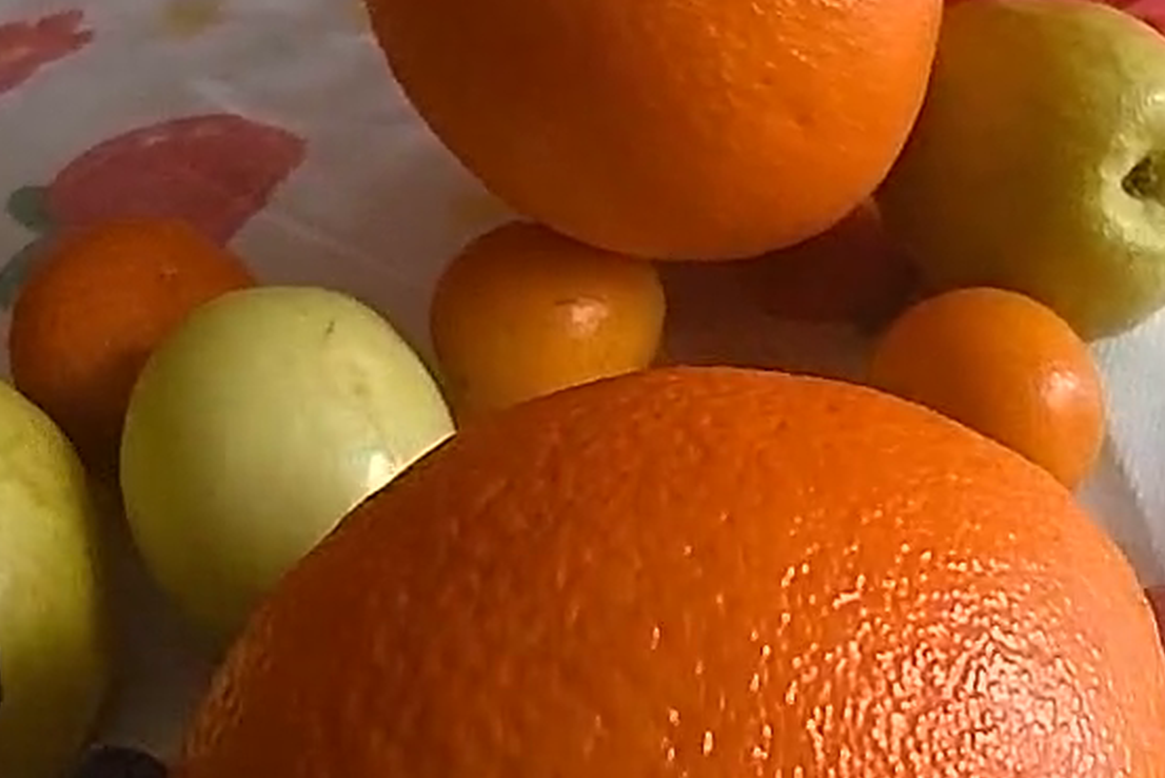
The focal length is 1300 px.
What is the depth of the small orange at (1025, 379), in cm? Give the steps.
Actual span ≈ 3.3 cm
Endpoints: (901, 315), (1105, 420)
Apparent span = √((1105 - 901)² + (420 - 315)²) = 229 px
Depth = focal length × actual span / apparent span = 1300 × 3.3 / 229 = 18.7 cm
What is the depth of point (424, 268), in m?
0.25
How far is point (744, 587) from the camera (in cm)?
8.6
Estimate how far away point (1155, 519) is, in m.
0.18
